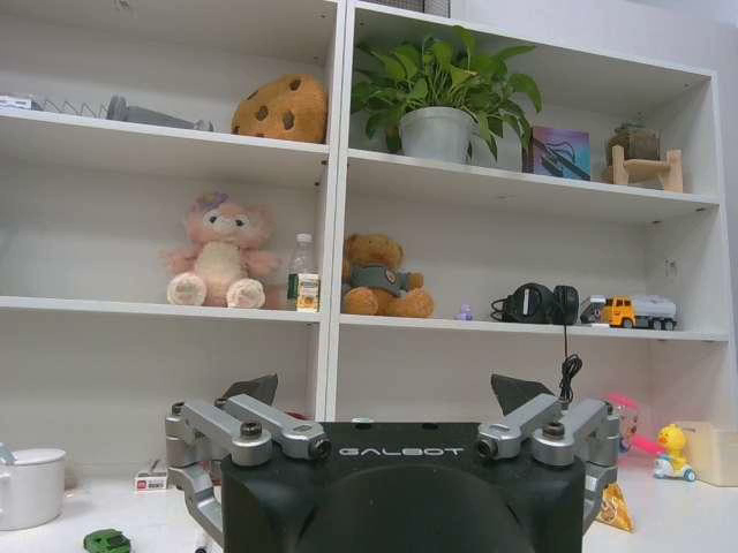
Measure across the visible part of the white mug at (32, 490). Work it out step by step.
Actual span ≈ 10.9 cm
Edges: (32, 449), (32, 525)
Span in the image = 525 - 449 = 76 px
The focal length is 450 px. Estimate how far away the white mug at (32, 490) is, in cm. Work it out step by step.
Depth = focal length × actual span / span in the image = 450 × 10.9 / 76 = 64.5 cm
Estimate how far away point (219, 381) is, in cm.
105.8
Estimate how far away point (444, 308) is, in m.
1.215
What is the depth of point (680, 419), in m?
1.214
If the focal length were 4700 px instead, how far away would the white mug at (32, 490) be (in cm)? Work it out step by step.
Depth = focal length × actual span / span in the image = 4700 × 10.9 / 76 = 674.1 cm
